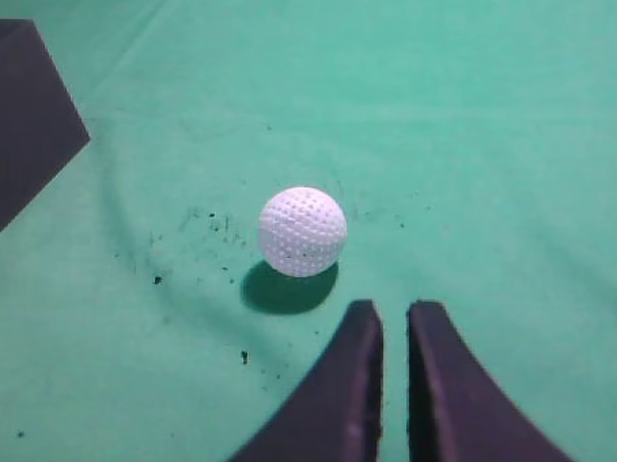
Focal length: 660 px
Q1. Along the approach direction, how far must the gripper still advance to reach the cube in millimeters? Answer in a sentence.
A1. The approach depth from the fingertips to the cube is about 223 mm.

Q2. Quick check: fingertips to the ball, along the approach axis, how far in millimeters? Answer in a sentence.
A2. Measured along the approach axis, the fingertips are short of the ball by 138 mm.

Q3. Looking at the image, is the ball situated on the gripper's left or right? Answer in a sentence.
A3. Measured against the claw, the ball lies left.

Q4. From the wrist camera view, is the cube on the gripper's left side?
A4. yes

